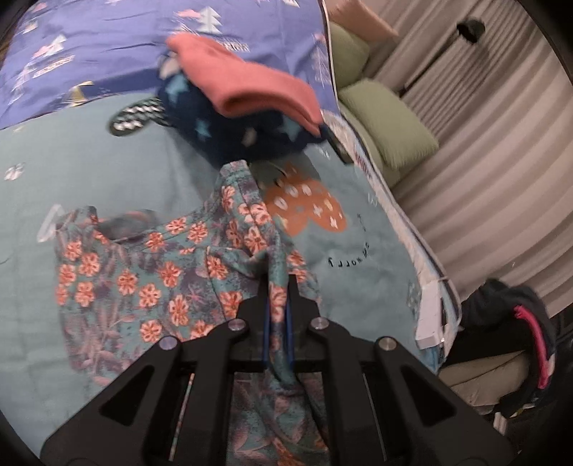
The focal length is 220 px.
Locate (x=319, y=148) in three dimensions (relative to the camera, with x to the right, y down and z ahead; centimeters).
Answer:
(9.5, -17.2, 46.2)

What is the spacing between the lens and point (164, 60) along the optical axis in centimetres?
27.4

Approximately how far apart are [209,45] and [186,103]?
0.14 meters

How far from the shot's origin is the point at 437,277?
511 mm

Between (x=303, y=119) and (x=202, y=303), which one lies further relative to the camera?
(x=303, y=119)

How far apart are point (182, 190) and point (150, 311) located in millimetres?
157

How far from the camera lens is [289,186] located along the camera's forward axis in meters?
0.31

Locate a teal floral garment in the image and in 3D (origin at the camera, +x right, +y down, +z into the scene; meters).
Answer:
(143, 283), at (-0.089, 0.038, 0.124)

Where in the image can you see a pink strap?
(540, 351)

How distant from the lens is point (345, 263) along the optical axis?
286 mm

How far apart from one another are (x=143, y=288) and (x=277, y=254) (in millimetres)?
94

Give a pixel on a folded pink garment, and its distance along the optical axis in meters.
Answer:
[247, 82], 0.185 meters

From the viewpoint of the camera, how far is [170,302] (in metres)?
0.12

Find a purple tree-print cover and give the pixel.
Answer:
(107, 47)

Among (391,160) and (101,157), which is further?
(391,160)

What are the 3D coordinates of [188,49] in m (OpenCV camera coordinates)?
(-0.123, -0.244, 0.212)

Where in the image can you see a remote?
(339,146)

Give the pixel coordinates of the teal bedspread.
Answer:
[90, 165]

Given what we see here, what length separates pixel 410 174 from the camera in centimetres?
105.5

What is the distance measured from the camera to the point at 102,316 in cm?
9.7

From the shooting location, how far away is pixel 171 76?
0.825 feet

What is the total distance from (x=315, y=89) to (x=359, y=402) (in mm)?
942

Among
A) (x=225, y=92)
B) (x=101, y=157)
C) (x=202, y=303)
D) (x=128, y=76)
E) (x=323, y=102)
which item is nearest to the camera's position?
(x=202, y=303)
